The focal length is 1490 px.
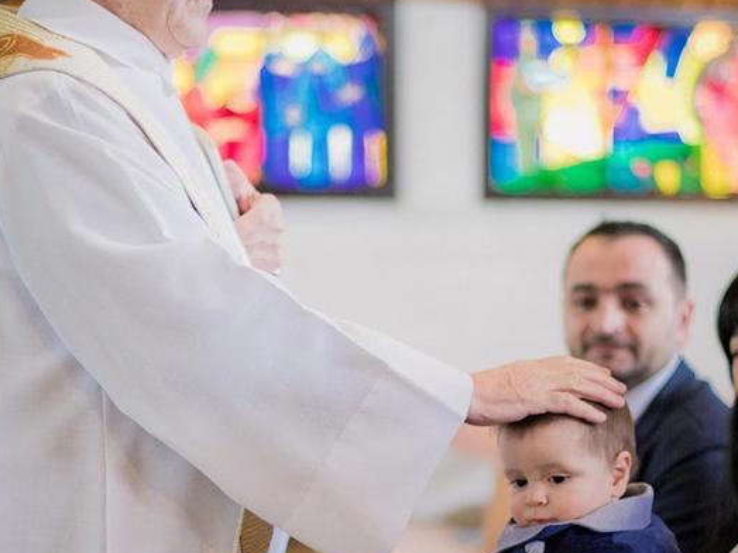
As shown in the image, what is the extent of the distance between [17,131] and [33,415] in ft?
1.19

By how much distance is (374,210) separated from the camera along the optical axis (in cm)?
590

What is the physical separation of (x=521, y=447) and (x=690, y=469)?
76cm

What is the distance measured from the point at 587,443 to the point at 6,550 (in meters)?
0.78

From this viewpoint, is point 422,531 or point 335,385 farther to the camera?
point 422,531

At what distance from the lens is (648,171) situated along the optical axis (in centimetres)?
597

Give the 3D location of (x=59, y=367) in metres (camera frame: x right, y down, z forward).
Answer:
(-0.40, 0.12, 1.92)

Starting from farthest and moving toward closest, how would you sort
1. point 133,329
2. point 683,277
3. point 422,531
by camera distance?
point 422,531, point 683,277, point 133,329

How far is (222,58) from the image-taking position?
5740mm

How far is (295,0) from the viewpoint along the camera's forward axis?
18.9 ft

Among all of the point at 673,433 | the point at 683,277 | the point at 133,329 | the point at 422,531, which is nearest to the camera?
the point at 133,329

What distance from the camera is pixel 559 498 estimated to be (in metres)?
2.02

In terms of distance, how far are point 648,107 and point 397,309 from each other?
1.29m

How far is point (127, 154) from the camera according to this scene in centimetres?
190

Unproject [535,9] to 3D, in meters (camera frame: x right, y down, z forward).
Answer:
(0.66, -1.05, 5.86)

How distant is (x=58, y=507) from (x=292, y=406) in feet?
1.12

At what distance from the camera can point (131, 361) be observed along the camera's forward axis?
181 centimetres

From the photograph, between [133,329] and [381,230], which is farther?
[381,230]

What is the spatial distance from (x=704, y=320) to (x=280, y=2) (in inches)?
85.8

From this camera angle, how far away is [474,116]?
5.91 meters

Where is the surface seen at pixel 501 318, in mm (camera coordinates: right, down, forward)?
(535, 168, 5996)

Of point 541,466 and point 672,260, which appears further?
point 672,260

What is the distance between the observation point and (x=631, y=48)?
594 centimetres
